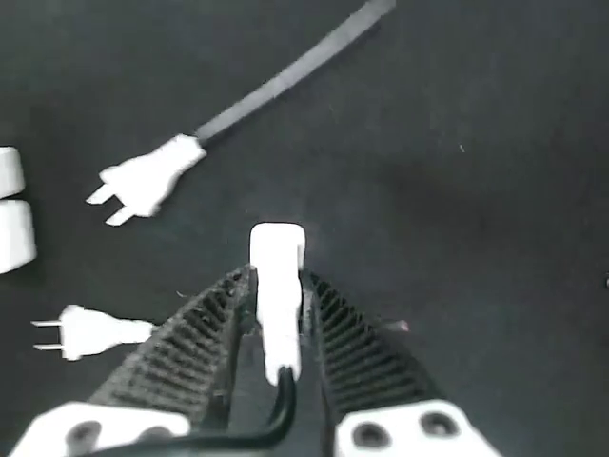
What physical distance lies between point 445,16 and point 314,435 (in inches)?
8.32

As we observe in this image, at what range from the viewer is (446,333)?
0.21 m

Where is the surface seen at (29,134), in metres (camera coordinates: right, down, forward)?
(-0.119, -0.039, 0.192)

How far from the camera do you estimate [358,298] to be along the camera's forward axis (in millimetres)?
211

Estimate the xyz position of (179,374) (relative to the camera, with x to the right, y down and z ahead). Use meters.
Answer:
(-0.024, 0.031, 0.088)

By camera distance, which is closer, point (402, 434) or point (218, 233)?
point (402, 434)

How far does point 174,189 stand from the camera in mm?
198

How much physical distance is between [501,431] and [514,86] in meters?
0.17

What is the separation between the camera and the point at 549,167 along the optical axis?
195 mm

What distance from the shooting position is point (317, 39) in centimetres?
18.2

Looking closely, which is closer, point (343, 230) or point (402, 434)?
point (402, 434)

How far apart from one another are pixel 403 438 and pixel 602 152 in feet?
0.59

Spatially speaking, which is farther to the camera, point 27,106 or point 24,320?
point 24,320

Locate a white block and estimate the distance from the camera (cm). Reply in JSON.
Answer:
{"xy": [277, 248], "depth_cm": 13.2}

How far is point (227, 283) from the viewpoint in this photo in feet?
0.40

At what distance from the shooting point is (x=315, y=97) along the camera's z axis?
7.41 inches

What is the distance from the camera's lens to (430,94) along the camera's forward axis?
0.19 m

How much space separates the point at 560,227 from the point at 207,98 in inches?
6.74
